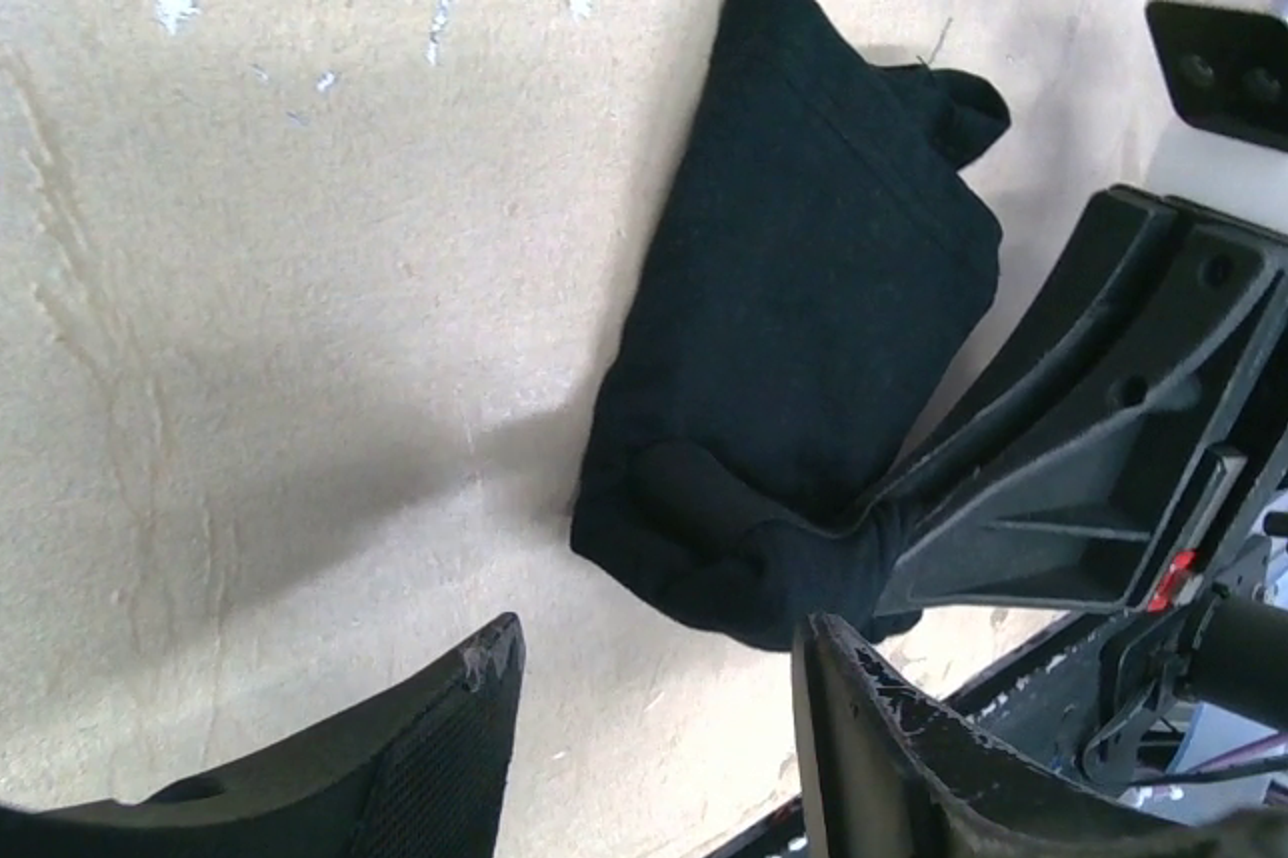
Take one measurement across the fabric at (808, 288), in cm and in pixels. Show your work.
True size ≈ 14.0 cm
Edge pixels: (727, 633), (863, 61)
Apparent size = √((863 − 727)² + (633 − 61)²) = 588 px
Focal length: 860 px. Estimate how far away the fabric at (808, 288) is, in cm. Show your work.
Depth = focal length × true size ÷ apparent size = 860 × 14.0 ÷ 588 = 20.5 cm
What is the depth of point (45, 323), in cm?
12.6
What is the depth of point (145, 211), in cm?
13.0
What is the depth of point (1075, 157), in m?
0.30
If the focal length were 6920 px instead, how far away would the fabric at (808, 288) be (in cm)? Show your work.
Depth = focal length × true size ÷ apparent size = 6920 × 14.0 ÷ 588 = 164.8 cm
